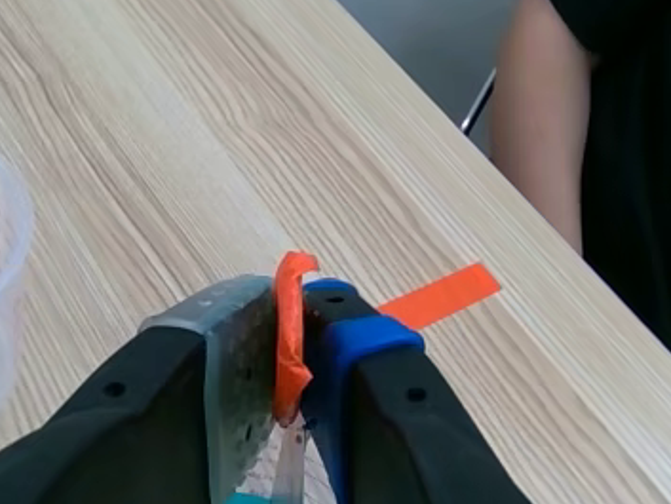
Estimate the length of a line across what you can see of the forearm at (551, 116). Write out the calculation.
Physical span ~ 7.8 cm
Edges: (493, 113), (588, 118)
Span in pixels = sqrt((588 - 493)**2 + (118 - 113)**2) = 95 px
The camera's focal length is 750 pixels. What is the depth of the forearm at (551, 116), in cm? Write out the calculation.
Distance = focal length * physical span / span in pixels = 750 * 7.8 / 95 = 61.6 cm
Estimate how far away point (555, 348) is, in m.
0.39
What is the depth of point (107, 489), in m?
0.08
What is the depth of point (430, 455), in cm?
7.7
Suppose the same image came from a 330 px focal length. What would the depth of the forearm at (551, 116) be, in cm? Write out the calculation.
Distance = focal length * physical span / span in pixels = 330 * 7.8 / 95 = 27.1 cm
